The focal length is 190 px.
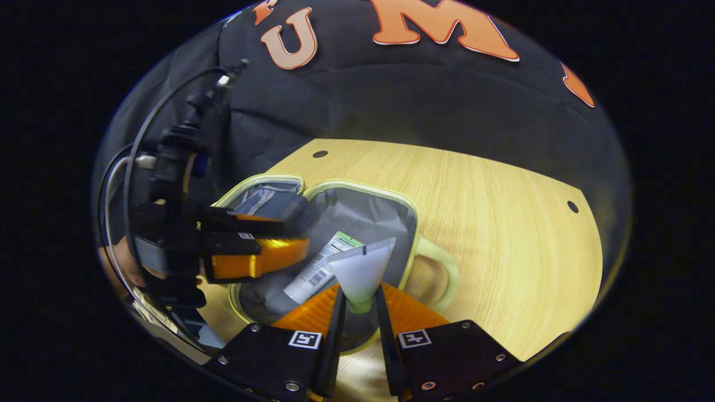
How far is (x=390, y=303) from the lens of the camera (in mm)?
103

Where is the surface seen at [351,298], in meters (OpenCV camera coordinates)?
(-0.005, 0.083, 0.119)

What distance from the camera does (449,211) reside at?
1.074ft

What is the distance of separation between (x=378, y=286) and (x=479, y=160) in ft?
1.692

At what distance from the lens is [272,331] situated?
0.060 meters

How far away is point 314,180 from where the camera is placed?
475 mm

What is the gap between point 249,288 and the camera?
8.04 inches

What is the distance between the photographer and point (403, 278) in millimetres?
175

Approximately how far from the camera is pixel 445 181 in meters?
0.396

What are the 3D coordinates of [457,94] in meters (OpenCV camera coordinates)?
(0.244, -0.298, 0.322)

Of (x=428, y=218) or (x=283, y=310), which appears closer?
(x=283, y=310)

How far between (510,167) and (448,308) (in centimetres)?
49.6

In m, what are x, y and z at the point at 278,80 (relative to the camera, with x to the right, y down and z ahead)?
(-0.298, -0.517, 0.492)

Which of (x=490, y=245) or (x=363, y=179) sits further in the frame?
(x=363, y=179)

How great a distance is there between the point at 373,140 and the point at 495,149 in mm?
395

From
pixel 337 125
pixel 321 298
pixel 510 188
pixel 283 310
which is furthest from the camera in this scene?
pixel 337 125

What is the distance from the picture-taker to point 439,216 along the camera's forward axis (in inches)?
12.70

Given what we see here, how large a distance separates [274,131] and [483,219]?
0.819m

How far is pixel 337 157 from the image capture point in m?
0.554

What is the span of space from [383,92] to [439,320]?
1.778 ft

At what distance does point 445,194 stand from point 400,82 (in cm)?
34.5

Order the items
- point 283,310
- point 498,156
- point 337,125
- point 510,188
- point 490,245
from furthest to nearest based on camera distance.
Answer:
1. point 337,125
2. point 498,156
3. point 510,188
4. point 490,245
5. point 283,310

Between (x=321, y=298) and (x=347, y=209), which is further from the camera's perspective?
(x=347, y=209)
